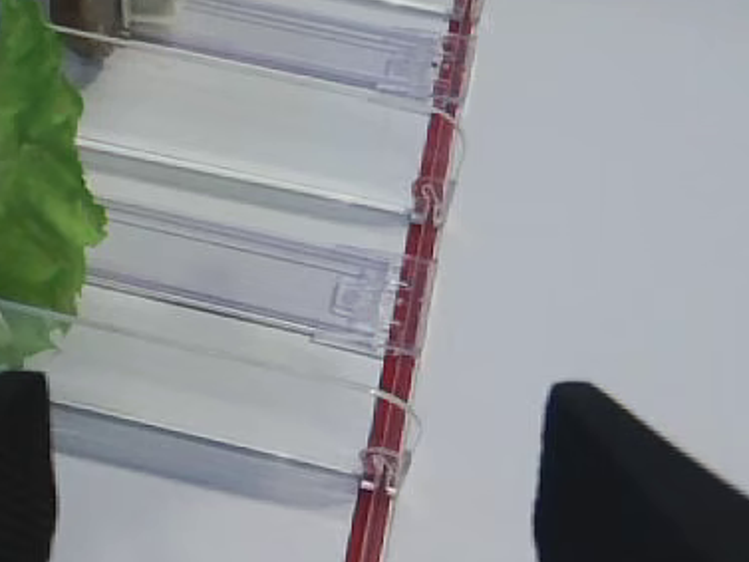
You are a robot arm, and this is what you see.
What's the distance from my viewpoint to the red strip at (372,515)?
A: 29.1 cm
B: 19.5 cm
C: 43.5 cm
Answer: A
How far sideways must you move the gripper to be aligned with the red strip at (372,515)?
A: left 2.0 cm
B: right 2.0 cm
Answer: B
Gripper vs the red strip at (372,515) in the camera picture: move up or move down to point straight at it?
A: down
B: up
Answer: A
